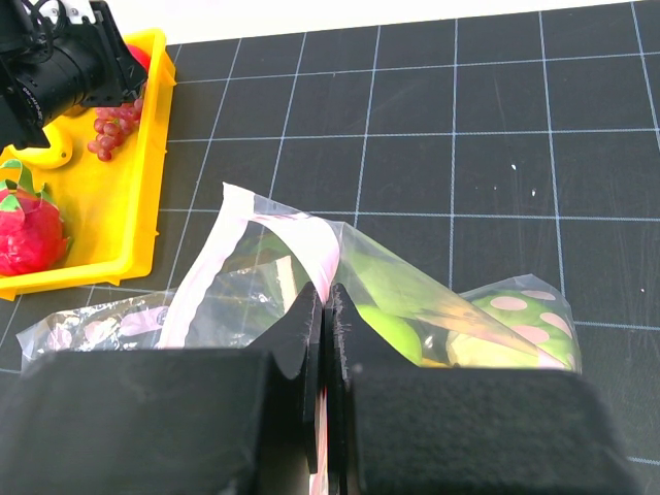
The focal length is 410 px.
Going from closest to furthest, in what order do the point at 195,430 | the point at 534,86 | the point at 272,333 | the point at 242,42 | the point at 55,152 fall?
the point at 195,430, the point at 272,333, the point at 534,86, the point at 55,152, the point at 242,42

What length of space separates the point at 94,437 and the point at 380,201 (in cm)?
43.9

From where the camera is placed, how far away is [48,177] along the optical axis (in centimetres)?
57.5

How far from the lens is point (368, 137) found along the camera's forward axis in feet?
1.63

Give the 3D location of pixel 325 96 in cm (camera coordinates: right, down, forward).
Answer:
(-0.8, -20.0, 53.7)

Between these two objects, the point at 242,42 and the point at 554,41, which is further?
the point at 242,42

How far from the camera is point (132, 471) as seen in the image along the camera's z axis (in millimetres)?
29

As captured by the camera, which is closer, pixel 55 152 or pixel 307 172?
pixel 307 172

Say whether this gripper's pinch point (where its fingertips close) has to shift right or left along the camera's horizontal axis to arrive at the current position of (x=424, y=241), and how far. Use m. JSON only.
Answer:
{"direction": "right", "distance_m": 0.101}

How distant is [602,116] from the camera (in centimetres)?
44.4

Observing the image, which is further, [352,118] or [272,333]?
[352,118]

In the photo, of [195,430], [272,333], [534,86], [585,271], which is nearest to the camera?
[195,430]

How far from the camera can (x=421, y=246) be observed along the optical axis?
1.405ft

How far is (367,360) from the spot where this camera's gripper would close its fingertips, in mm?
68

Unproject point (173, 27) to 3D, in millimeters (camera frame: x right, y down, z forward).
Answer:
(-251, -349, 636)

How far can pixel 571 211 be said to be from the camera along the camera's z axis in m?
0.41

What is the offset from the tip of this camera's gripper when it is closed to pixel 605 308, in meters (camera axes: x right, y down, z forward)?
(0.256, 0.039, 0.219)

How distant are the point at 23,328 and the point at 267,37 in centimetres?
51.4

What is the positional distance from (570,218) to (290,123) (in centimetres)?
34.8

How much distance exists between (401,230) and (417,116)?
15.5cm

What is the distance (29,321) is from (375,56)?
0.56m

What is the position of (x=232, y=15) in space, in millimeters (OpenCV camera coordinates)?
(-149, -348, 604)

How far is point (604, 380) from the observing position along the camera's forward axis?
1.138ft

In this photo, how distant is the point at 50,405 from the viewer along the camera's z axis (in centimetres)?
3.2

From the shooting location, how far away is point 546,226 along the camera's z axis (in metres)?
0.41

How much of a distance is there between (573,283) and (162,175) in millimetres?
497

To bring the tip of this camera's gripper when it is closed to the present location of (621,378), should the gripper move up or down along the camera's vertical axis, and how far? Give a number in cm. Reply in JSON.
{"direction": "down", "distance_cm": 9.6}
